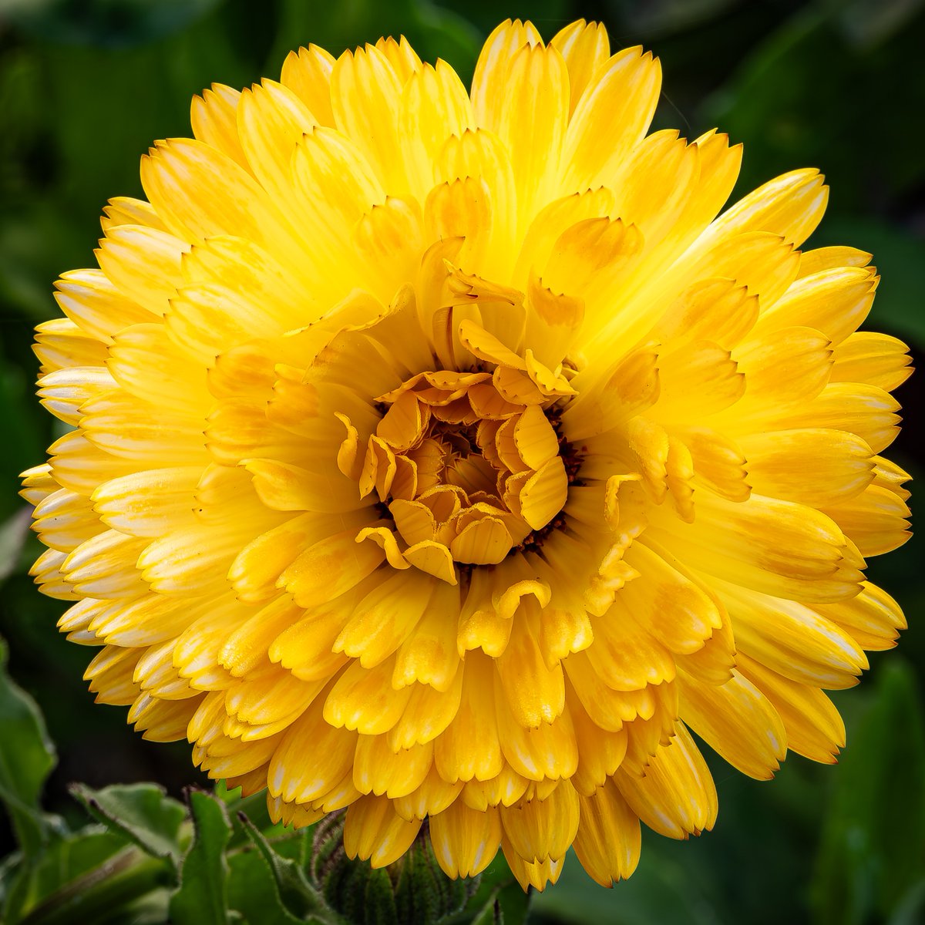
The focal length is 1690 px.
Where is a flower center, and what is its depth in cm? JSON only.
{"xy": [465, 466], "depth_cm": 14.0}
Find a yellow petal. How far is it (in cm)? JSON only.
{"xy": [610, 119], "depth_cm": 13.0}
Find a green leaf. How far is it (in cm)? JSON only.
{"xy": [137, 815], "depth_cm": 14.4}
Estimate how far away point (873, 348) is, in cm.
13.1
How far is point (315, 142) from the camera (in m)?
0.125
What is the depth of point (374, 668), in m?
0.129
